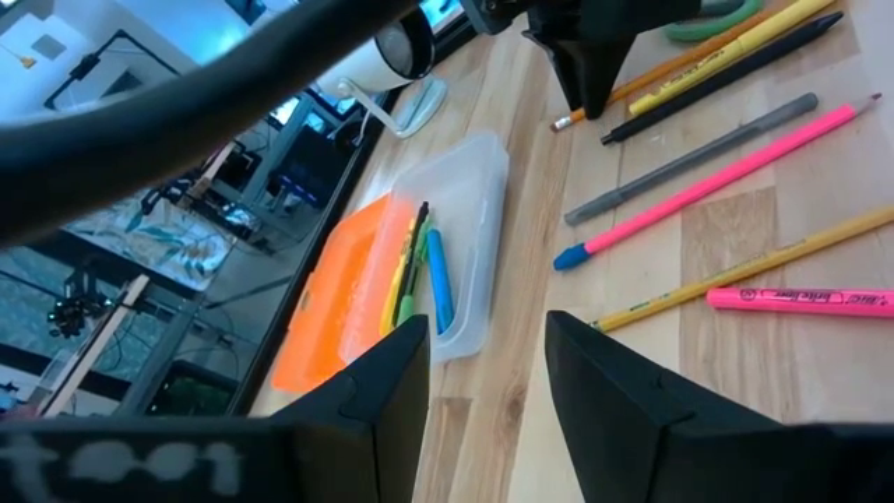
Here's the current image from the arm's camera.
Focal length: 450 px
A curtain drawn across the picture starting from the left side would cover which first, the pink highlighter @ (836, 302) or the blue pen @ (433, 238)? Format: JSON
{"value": "the blue pen"}

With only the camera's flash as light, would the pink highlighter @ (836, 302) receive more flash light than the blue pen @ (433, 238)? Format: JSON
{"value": "yes"}

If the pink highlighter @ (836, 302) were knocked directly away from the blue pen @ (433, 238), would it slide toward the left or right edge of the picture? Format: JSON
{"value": "right"}

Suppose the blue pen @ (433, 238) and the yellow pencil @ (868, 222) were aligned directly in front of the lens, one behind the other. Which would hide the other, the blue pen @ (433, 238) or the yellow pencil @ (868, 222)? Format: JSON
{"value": "the yellow pencil"}

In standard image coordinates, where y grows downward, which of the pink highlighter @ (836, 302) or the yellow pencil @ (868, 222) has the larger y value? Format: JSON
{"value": "the pink highlighter"}

